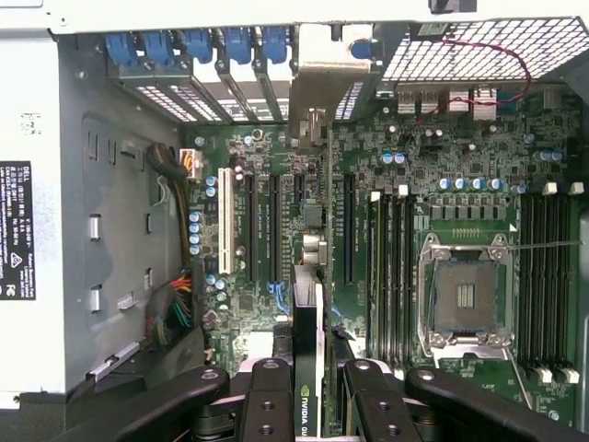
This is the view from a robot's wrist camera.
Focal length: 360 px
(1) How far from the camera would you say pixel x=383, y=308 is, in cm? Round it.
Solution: roughly 30 centimeters
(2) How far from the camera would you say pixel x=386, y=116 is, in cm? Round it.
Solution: roughly 30 centimeters
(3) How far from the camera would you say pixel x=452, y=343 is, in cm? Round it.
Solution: roughly 29 centimeters
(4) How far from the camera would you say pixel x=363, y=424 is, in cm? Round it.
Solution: roughly 8 centimeters
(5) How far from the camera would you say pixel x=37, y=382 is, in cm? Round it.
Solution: roughly 17 centimeters
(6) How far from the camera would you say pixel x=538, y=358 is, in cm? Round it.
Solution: roughly 29 centimeters
